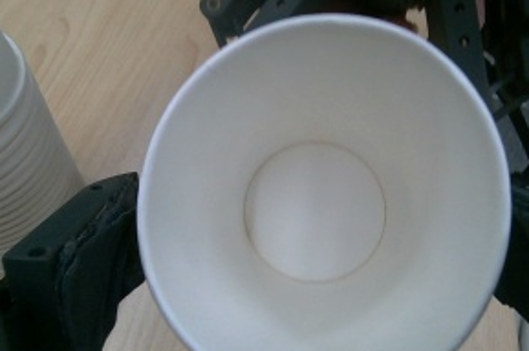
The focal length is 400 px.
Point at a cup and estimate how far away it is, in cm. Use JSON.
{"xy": [324, 194], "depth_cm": 10.5}
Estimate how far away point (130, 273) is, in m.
0.09
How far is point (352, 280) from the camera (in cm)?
9.9
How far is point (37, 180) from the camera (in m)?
0.17
